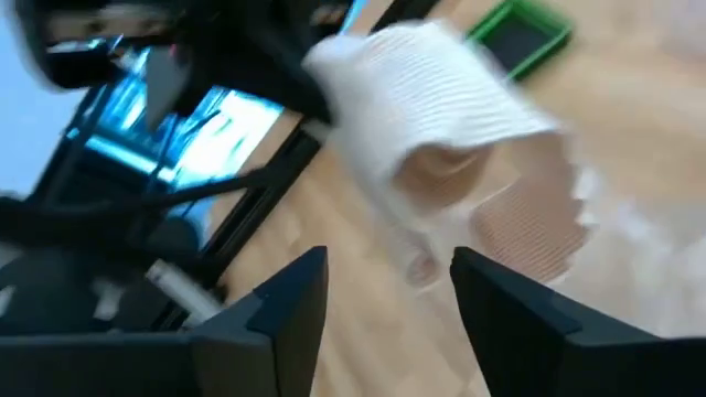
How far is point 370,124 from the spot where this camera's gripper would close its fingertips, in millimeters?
50

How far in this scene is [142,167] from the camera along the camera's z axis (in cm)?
266.0

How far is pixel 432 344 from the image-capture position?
32.8 centimetres

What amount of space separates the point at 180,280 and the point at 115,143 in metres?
2.53

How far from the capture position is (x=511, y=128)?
0.342 feet

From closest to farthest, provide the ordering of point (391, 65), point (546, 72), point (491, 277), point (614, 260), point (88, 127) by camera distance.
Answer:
1. point (491, 277)
2. point (391, 65)
3. point (614, 260)
4. point (546, 72)
5. point (88, 127)

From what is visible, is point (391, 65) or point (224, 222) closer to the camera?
point (391, 65)

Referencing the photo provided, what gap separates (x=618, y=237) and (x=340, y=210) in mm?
312

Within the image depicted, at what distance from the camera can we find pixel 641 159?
281 mm

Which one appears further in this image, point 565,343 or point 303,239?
point 303,239

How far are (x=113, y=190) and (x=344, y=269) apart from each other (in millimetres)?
2678

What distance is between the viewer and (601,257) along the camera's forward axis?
0.892 feet

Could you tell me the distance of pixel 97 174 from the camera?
8.010 ft

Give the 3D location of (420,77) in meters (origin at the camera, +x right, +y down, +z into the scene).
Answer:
(0.021, -0.042, 0.121)

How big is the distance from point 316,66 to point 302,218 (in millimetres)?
382

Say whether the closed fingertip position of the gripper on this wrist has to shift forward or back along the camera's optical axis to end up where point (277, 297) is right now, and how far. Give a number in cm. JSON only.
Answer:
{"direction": "back", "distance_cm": 3.7}

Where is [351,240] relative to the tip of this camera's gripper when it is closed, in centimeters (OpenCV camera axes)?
(-2.0, 3.3, 34.1)

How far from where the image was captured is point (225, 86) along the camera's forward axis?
7.27 inches

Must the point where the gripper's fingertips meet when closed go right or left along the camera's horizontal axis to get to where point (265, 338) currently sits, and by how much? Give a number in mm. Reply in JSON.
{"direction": "left", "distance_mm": 26}

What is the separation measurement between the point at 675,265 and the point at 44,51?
36.5 centimetres

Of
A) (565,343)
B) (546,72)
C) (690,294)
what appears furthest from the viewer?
(546,72)

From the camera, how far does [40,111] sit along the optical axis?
2156 mm

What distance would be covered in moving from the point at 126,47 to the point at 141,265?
47.0 centimetres

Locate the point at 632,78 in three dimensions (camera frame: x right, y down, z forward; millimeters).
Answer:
(241, -107, 311)

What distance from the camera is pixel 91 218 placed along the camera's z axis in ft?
1.54

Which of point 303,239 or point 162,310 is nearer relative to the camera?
point 303,239

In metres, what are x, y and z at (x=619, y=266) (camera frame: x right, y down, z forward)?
(0.193, 0.049, 0.263)
